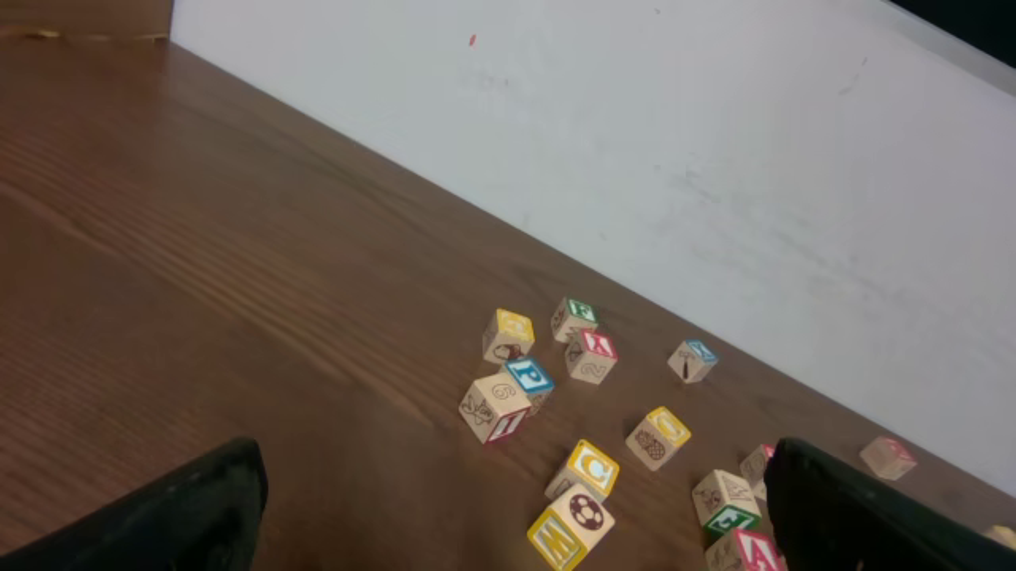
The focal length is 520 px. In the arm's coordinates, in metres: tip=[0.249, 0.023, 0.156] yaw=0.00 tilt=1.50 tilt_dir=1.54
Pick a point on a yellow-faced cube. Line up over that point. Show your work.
Yellow-faced cube: at (510, 338)
Going straight down, the gripper lands: below the image
Error right in the image ≈ 0.067 m
Error up in the image ≈ 0.249 m
Image right, in the arm's axes = (cos(yaw), sin(yaw)) = (cos(0.00), sin(0.00)) = (1.000, 0.000)
Image up, in the arm's axes = (-sin(yaw), cos(yaw)) = (0.000, 1.000)
Move = error right · image right + error up · image up = 0.067 · (1.000, 0.000) + 0.249 · (0.000, 1.000) = (0.067, 0.249) m
Goal = tip + move = (0.249, 0.023) + (0.067, 0.249) = (0.316, 0.272) m
Distance to move = √(0.067² + 0.249²) = 0.258 m
Lined up to begin with (within 0.02 m)? 0.258 ≥ 0.02, so no
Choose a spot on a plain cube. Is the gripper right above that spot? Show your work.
Plain cube: at (496, 403)
Going straight down, the gripper lands: below the image
Error right in the image ≈ 0.056 m
Error up in the image ≈ 0.172 m
Image right, in the arm's axes = (cos(yaw), sin(yaw)) = (cos(0.00), sin(0.00)) = (1.000, 0.000)
Image up, in the arm's axes = (-sin(yaw), cos(yaw)) = (0.000, 1.000)
Move = error right · image right + error up · image up = 0.056 · (1.000, 0.000) + 0.172 · (0.000, 1.000) = (0.056, 0.172) m
Goal = tip + move = (0.249, 0.023) + (0.056, 0.172) = (0.305, 0.195) m
Distance to move = √(0.056² + 0.172²) = 0.181 m
Lined up (within 0.02 m)? 0.181 ≥ 0.02, so no
